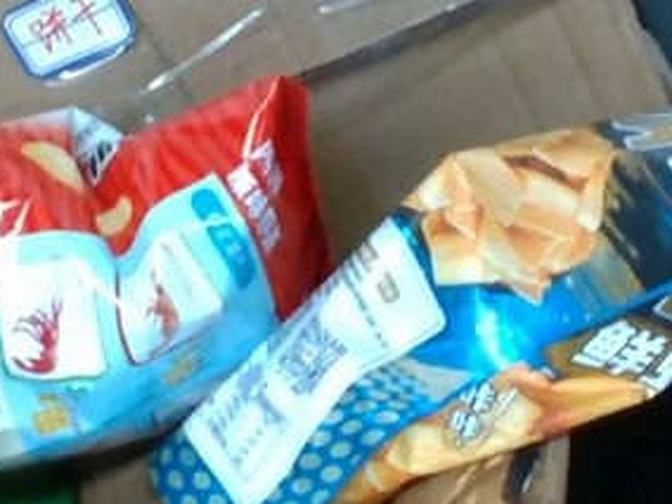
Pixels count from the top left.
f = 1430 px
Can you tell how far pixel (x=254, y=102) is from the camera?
376 millimetres

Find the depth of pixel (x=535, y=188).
390 millimetres

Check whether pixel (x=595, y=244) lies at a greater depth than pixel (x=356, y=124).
No

